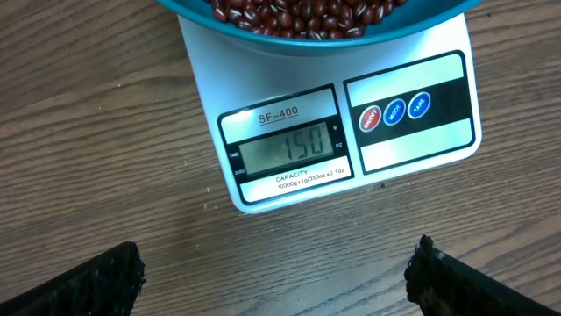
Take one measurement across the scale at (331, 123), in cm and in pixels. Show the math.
Actual span ≈ 15.2 cm
Opposite edges: (206, 118), (470, 52)
Span in the image = √((470 − 206)² + (118 − 52)²) = 272 px
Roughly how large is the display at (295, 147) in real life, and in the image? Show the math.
Actual span ≈ 5.2 cm
Opposite edges: (243, 161), (330, 138)
Span in the image = √((330 − 243)² + (161 − 138)²) = 90 px
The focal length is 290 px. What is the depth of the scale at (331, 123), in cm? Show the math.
Depth = focal length × actual span ÷ span in the image = 290 × 15.2 ÷ 272 = 16.2 cm
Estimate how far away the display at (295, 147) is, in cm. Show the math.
Depth = focal length × actual span ÷ span in the image = 290 × 5.2 ÷ 90 = 16.8 cm
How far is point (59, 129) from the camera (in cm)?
18.3
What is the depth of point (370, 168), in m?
0.17
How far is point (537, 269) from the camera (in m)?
0.19
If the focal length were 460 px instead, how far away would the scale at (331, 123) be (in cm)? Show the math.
Depth = focal length × actual span ÷ span in the image = 460 × 15.2 ÷ 272 = 25.7 cm
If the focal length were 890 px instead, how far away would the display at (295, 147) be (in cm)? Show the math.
Depth = focal length × actual span ÷ span in the image = 890 × 5.2 ÷ 90 = 51.4 cm
